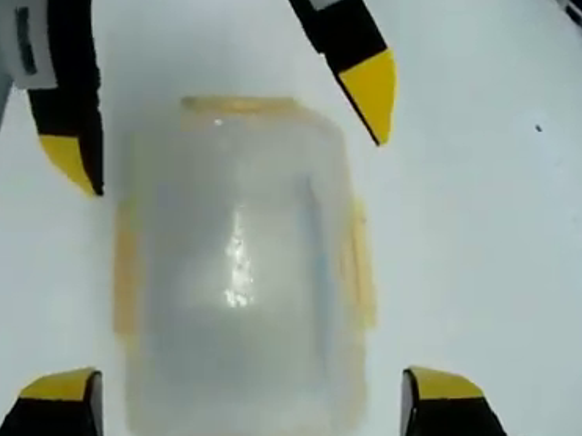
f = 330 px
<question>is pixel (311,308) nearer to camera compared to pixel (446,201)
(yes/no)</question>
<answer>yes</answer>
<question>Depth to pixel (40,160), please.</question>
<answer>209mm</answer>
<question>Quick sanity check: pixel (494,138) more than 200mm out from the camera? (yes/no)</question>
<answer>yes</answer>
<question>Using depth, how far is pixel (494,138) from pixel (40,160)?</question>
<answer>428mm</answer>
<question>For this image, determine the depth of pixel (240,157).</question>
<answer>238mm</answer>
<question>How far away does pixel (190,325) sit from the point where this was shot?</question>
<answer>197mm</answer>
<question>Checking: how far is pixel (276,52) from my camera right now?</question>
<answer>277mm</answer>
